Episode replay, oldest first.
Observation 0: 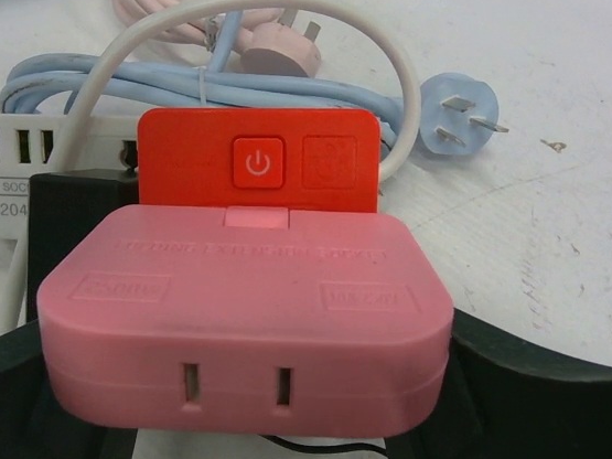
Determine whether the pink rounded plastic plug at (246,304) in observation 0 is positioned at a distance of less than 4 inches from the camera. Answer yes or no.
Yes.
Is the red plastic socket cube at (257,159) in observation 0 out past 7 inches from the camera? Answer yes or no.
No.
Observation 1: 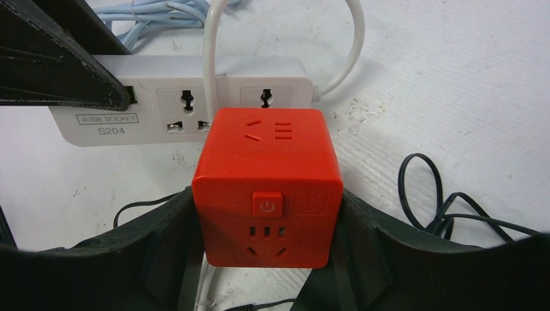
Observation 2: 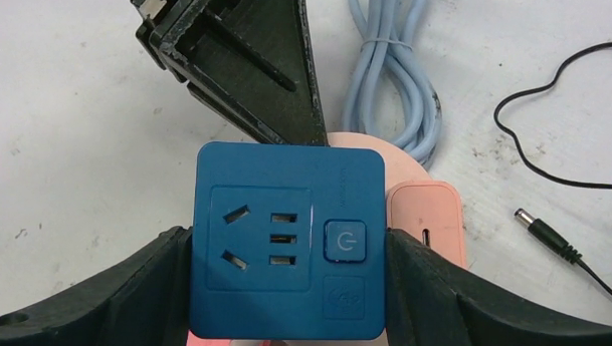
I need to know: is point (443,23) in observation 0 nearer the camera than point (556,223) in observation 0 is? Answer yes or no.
No.
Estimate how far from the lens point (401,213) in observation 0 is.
The depth is 8.5 inches.
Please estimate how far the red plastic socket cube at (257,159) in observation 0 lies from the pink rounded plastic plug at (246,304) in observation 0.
Estimated: 1.7 inches.
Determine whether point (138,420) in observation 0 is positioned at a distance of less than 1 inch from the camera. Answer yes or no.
No.
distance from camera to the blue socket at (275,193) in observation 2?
5.1 inches from the camera.
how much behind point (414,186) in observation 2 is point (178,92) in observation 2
My estimate is 7.2 inches.
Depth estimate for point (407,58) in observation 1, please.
Point (407,58) in observation 1 sits about 8.3 inches away.
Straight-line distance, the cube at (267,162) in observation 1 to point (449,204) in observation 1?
approx 5.2 inches
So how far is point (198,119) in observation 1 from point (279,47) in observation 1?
approx 4.9 inches
